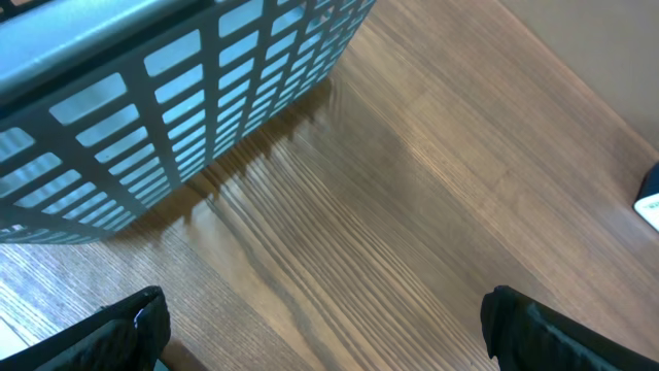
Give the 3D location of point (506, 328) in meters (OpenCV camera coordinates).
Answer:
(0.047, 0.038, 0.089)

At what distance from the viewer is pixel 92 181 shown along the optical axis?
0.183 metres

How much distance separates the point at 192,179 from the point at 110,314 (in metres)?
0.295

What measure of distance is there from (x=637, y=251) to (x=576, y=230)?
117mm

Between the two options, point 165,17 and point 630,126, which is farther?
point 630,126

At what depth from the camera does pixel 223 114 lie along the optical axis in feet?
0.802

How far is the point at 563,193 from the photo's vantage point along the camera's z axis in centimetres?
49.4

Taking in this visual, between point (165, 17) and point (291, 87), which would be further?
point (291, 87)

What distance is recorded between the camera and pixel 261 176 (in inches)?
14.71

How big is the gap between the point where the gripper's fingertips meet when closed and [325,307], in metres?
0.271

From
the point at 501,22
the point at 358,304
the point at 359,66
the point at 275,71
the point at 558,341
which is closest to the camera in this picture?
the point at 558,341

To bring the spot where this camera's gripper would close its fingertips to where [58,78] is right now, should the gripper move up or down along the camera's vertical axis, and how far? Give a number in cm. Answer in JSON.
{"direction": "up", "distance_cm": 6.8}

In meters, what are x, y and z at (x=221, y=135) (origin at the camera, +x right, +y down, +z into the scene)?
(-0.093, -0.044, 0.286)

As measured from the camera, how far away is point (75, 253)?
0.993ft

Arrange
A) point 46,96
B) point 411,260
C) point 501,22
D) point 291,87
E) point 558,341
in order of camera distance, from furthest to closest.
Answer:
point 501,22 > point 411,260 > point 291,87 > point 46,96 > point 558,341

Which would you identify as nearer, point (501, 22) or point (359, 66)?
point (359, 66)

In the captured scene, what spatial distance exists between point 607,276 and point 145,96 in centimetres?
59.5

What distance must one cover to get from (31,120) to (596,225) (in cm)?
63.2

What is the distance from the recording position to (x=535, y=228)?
1.507ft

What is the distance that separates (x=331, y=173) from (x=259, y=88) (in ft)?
0.547

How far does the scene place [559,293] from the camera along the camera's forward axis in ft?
1.432

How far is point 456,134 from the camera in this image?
47.1 cm

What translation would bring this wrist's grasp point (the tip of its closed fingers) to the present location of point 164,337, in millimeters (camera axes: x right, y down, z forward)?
(-47, 10, 1)

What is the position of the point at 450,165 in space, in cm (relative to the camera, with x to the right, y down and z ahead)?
(16.2, -2.8, 45.2)

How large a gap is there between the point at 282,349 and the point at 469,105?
414 mm

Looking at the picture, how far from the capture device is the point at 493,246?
0.431 metres

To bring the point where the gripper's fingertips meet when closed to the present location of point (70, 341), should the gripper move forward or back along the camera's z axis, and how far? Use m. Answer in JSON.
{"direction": "back", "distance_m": 0.032}
